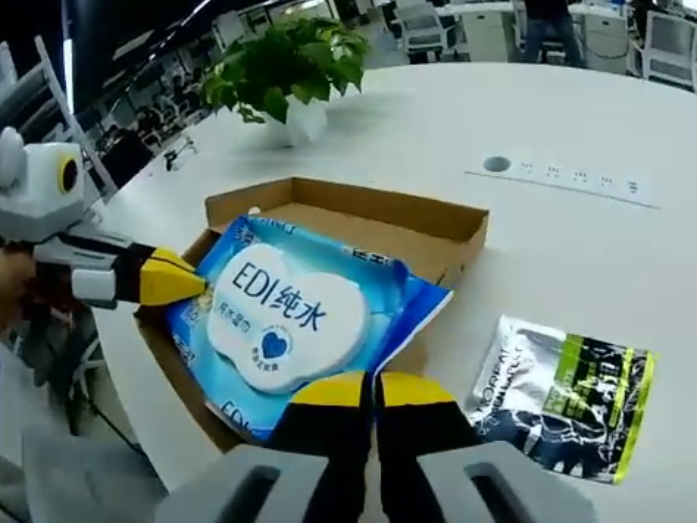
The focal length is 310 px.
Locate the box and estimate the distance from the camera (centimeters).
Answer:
(391,215), 36.5 centimeters

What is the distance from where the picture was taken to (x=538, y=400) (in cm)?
19.6

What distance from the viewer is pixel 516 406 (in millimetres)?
201

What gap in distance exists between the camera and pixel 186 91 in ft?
16.711

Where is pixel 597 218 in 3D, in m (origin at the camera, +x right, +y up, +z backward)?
(0.296, 0.045, -0.279)

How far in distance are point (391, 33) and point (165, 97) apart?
15.554 feet

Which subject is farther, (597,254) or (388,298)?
(597,254)

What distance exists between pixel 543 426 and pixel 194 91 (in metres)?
6.681

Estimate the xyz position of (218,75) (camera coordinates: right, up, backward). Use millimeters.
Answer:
(-292, 395, -542)

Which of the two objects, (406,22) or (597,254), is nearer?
(597,254)

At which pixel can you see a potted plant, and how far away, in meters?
[278,68], 0.515 meters

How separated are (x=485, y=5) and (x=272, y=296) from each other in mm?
3494

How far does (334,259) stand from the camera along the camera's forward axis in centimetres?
16.6

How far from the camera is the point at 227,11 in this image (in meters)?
4.445

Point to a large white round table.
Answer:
[663,271]

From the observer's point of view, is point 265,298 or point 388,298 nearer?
point 388,298

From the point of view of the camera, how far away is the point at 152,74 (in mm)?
4650

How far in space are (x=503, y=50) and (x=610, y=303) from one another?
9.666 ft

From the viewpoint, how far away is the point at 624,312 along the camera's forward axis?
0.203 m

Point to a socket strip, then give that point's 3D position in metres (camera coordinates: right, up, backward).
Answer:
(563, 177), at (0.296, 0.112, -0.340)

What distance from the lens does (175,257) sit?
207mm
